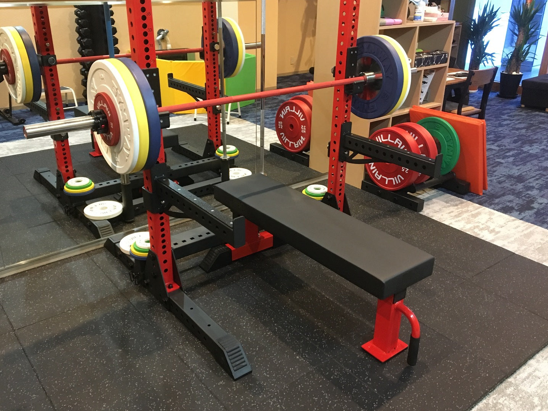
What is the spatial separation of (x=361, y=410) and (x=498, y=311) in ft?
2.98

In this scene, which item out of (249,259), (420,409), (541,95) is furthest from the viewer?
(541,95)

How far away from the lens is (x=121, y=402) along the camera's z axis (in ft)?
5.58

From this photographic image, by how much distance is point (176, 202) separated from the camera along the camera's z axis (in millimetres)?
1939

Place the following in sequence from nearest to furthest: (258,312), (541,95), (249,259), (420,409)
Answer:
(420,409), (258,312), (249,259), (541,95)

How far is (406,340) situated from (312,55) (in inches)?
237

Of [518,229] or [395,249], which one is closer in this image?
[395,249]

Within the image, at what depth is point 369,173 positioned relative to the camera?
3.40 m

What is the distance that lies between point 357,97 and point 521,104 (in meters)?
4.47

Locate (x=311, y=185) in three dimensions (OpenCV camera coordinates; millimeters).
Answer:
(231, -123, 2950)

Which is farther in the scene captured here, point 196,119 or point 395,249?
point 196,119

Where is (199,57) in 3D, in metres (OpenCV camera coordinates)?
(-0.53, -1.06, 3.38)

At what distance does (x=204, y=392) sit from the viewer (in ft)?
5.72

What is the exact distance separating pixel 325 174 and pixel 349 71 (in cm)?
140

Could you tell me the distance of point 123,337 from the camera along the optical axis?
2007mm

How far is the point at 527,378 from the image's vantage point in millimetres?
1833

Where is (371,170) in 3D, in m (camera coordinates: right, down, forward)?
(0.69, -0.25, 3.38)

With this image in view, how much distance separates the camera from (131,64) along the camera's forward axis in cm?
163

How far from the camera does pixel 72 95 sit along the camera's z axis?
9.58 feet

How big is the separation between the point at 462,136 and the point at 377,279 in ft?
6.71

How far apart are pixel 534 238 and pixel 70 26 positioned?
305 centimetres

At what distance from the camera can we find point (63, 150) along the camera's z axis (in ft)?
9.85
